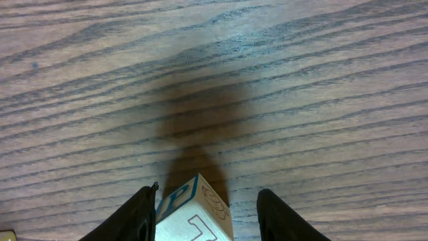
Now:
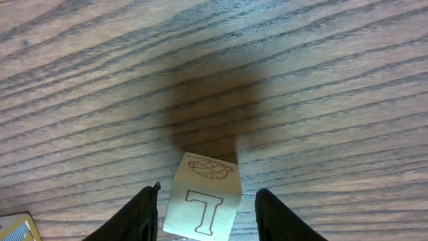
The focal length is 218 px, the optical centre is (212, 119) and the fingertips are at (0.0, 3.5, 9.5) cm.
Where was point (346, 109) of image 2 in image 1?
[327, 146]
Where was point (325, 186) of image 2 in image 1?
[306, 216]
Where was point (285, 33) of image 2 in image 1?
[277, 77]
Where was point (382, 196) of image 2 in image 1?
[357, 227]
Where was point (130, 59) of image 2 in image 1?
[135, 88]
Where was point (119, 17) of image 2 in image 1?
[128, 50]
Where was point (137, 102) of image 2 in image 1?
[137, 128]
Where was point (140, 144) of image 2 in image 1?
[137, 167]
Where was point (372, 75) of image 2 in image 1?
[350, 119]
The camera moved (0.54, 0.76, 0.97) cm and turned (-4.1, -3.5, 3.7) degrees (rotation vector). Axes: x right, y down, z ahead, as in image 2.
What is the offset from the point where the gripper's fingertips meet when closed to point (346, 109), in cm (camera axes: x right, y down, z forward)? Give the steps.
In image 1: (327, 146)
Lens distortion: small
Corrected for the turn = (327, 146) rotated by (4.1, 3.5, -3.7) degrees = (345, 123)
Shift in y = 123 − 109 = 14 px
Pixels from centre = 123 − 119 = 4 px
Depth = (focal length × move down − pixels from centre × move ahead) / shift = (218 × 0.76 − 4 × 0.97) / 14 = (165.68 − 3.88) / 14 = 161.8 / 14 = 11.6 cm
Right of the camera = (x − centre x) × depth / focal length = (346 − 212) × 11.6 / 218 = 7.1 cm
Down from the camera = (y − centre y) × depth / focal length = (109 − 119) × 11.6 / 218 = -0.5 cm
From the fingertips = (right, down, depth) − fingertips = (7.1, -0.5, 11.6) − (0.0, 3.5, 9.5) = (7.1, -4.0, 2.1) cm
Between the fingers? no
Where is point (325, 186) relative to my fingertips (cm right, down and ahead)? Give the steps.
In image 1: (306, 216)
Lens distortion: small
Corrected for the turn = (306, 216) rotated by (4.1, 3.5, -3.7) degrees = (325, 194)
Shift in y = 194 − 186 = 8 px, too small to triangulate
Estimated depth ≈ 12.0 cm
Right of the camera = (x − centre x) × depth / focal length = (325 − 212) × 12.0 / 218 = 6.2 cm
Down from the camera = (y − centre y) × depth / focal length = (186 − 119) × 12.0 / 218 = 3.7 cm
From the fingertips = (right, down, depth) − fingertips = (6.2, 3.7, 12.0) − (0.0, 3.5, 9.5) = (6.2, 0.2, 2.5) cm
Between the fingers? no
